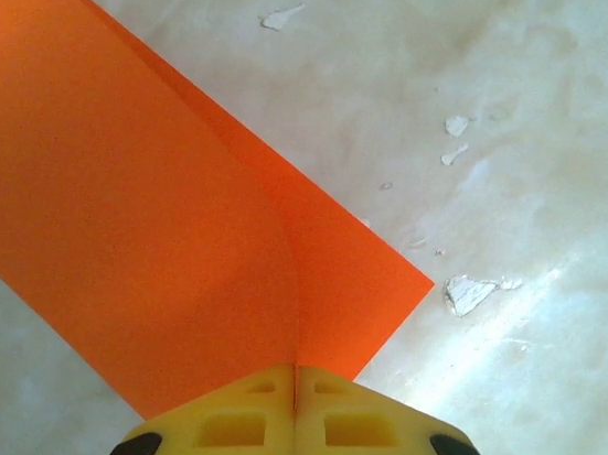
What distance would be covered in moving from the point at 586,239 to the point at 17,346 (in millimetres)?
201

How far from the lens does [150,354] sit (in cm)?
14.2

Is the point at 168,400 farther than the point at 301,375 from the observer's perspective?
Yes

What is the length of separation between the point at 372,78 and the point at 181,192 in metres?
0.076

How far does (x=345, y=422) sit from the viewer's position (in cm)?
7.2

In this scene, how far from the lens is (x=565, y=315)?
14.5cm

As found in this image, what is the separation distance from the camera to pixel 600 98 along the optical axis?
0.488 ft

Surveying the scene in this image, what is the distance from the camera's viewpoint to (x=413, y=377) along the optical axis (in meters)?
0.146

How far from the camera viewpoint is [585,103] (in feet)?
0.488

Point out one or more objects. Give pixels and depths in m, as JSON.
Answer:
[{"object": "paper", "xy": [112, 216], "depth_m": 0.144}]

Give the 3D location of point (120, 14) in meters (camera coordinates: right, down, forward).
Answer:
(-0.067, -0.078, 0.156)

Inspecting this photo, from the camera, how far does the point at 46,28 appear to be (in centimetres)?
15.0

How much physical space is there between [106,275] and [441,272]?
113mm

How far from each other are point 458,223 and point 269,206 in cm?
6.4

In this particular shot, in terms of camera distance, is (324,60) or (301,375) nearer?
(301,375)

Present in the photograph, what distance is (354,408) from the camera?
72 mm

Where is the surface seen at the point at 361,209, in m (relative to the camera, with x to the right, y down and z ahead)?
(0.020, -0.006, 0.149)
